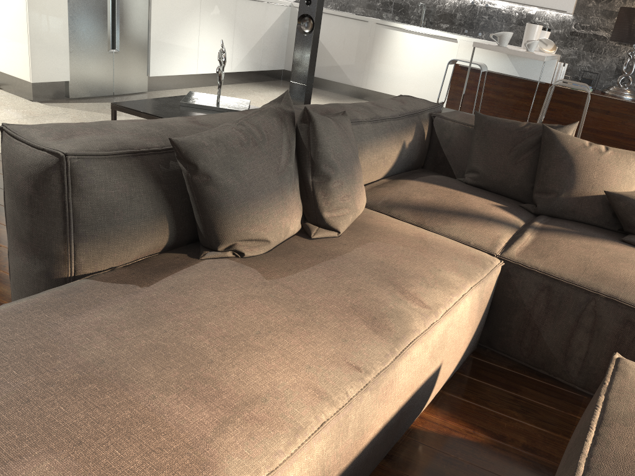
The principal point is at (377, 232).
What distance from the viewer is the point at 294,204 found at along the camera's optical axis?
62.4 inches

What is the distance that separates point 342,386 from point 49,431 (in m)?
0.50

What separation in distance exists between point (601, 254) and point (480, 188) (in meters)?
0.70

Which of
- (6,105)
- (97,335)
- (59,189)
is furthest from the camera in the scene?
(6,105)

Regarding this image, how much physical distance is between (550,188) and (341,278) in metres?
1.21

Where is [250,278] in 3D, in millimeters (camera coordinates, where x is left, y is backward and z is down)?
(313, -1342, 113)

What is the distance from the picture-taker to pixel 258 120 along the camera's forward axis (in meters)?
1.52

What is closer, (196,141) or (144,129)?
(196,141)

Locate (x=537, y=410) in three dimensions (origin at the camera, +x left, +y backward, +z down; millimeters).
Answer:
(-516, -1763, 576)

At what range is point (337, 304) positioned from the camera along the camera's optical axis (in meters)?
1.32

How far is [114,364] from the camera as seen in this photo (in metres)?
0.98

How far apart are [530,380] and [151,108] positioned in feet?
5.90

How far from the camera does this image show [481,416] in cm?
169

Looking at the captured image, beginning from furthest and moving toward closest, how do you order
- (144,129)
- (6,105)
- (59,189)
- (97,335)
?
(6,105)
(144,129)
(59,189)
(97,335)

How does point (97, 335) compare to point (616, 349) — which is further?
point (616, 349)

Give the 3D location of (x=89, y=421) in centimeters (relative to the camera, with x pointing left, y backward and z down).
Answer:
(46, -86, 30)

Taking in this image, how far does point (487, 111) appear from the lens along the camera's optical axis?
260 inches

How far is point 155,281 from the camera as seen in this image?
128 centimetres

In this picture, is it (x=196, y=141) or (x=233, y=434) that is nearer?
(x=233, y=434)

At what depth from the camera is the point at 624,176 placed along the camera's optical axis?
2.25m

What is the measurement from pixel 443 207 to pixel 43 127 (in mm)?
1359

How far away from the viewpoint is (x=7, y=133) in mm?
1293

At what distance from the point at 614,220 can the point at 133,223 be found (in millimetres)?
1783
